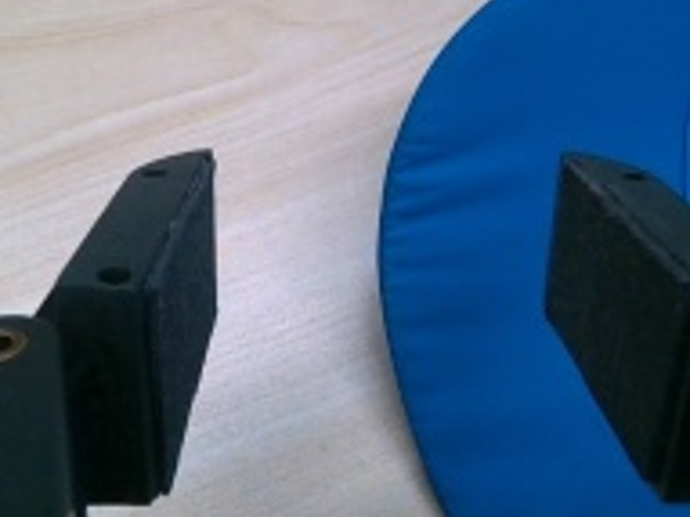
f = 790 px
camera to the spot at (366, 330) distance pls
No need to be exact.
0.16 meters
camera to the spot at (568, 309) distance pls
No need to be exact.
0.10 meters
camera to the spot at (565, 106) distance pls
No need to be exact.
0.16 meters
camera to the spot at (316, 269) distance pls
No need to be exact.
0.17 meters
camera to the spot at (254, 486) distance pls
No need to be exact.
0.15 meters
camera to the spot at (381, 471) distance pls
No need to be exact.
0.15 meters
